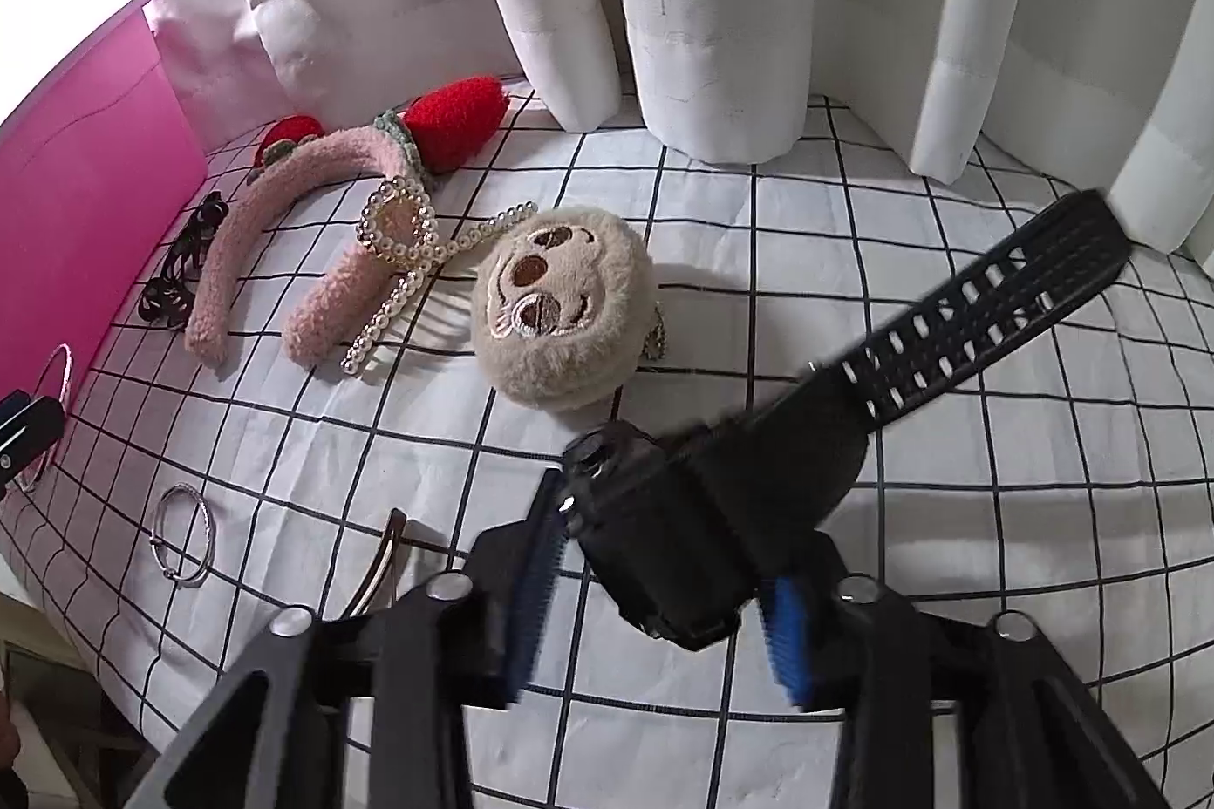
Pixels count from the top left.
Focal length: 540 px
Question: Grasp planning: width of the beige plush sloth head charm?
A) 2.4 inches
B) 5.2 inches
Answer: A

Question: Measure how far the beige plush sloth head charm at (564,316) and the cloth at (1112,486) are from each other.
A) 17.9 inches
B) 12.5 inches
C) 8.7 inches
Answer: C

